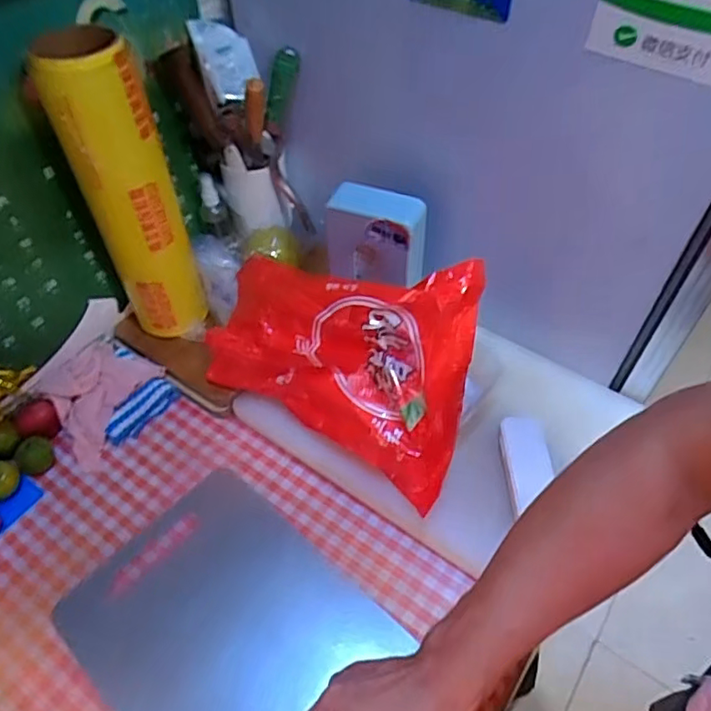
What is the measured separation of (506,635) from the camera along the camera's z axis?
0.384 m

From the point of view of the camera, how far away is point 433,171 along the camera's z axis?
98.4cm

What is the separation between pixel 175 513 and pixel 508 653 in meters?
0.418

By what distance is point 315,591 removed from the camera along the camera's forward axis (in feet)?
1.970

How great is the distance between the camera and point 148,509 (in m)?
0.662

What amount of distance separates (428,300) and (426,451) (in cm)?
15.9

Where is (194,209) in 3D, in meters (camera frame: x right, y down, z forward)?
(-0.237, -0.214, 0.836)

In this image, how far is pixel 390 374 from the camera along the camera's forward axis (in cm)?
59.7

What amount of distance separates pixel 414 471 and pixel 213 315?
0.381 m

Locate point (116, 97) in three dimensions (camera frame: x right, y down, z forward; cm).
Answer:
(-23.3, -25.1, 55.3)

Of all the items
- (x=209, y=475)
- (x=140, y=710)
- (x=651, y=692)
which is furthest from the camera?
(x=651, y=692)

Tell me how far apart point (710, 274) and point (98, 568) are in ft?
2.347

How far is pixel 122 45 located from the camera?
0.558 meters

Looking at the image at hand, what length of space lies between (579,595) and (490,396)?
0.325m

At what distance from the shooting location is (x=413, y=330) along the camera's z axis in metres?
0.551

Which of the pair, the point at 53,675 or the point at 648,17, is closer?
the point at 648,17

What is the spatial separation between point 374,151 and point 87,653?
2.661ft

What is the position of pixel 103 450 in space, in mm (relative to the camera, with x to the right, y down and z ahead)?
(-313, 118, 706)

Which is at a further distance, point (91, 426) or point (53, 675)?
point (91, 426)

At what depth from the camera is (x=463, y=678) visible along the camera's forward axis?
14.90 inches

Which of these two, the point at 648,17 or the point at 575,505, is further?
the point at 648,17

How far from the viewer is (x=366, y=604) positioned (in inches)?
23.06

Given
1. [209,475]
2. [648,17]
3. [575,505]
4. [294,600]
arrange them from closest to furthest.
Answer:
[575,505] < [648,17] < [294,600] < [209,475]
